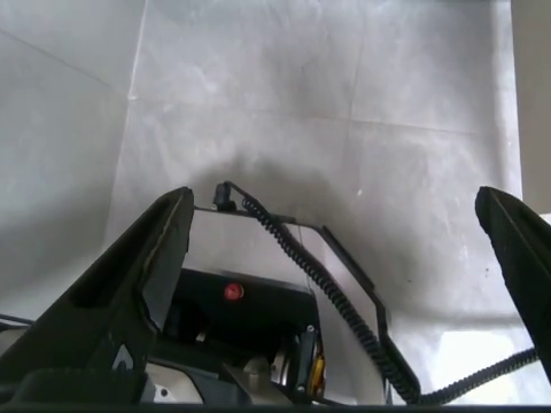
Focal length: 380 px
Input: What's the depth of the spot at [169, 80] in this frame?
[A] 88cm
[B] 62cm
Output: A
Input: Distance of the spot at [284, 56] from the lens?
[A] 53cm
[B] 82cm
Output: B
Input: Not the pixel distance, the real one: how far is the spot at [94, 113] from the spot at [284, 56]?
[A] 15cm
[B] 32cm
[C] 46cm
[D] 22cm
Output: C
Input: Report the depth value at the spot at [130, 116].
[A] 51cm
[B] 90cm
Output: B
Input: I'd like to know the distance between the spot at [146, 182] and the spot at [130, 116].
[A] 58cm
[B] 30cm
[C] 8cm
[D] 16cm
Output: D
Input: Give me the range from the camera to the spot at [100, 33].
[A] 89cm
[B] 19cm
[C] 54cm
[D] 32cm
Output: A
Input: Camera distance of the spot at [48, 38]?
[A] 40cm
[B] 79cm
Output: B
